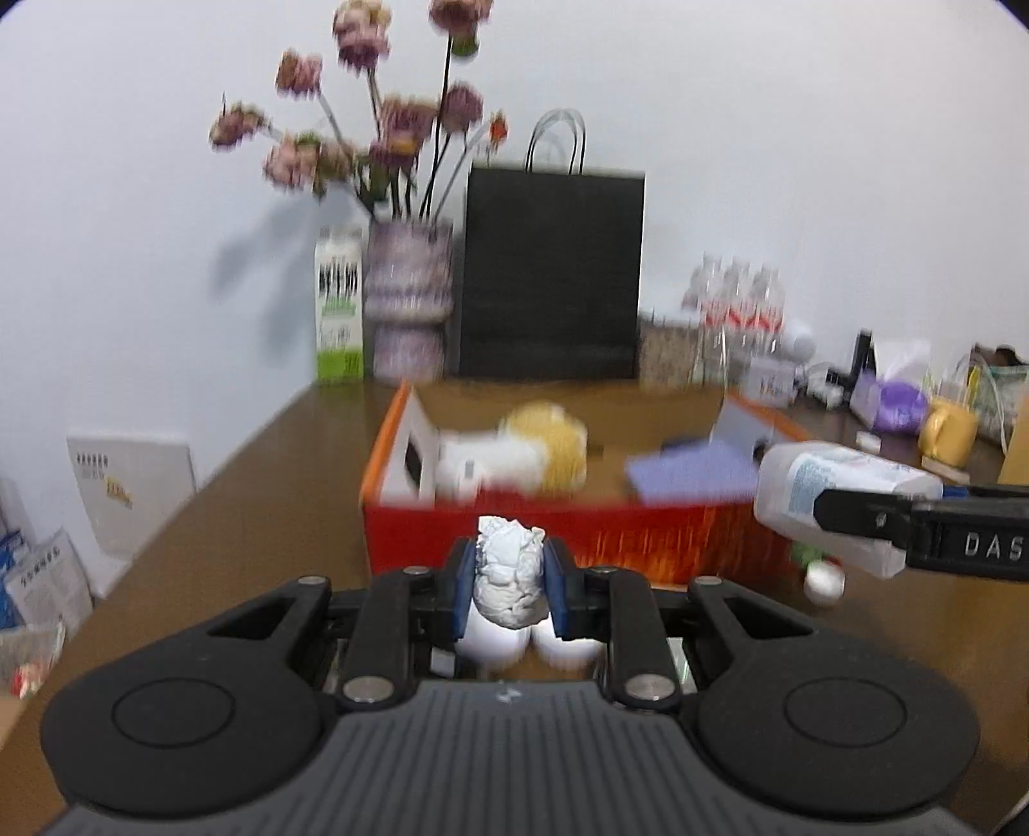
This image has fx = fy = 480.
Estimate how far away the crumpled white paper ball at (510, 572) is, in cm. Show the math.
Physical span ≈ 3.1 cm
Endpoints: (510, 521), (510, 629)
Apparent span = 629 − 521 = 108 px
Distance from the camera = focal length × physical span ÷ apparent span = 480 × 3.1 ÷ 108 = 13.8 cm
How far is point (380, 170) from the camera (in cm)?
58.3
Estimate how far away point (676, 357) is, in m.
0.704
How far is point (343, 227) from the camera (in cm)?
71.4
